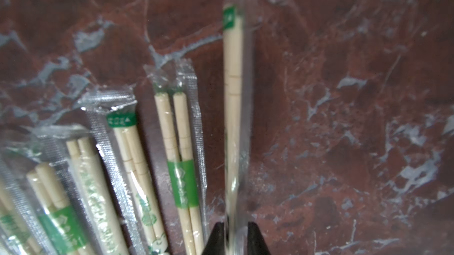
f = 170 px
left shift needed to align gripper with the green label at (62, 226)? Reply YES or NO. YES.
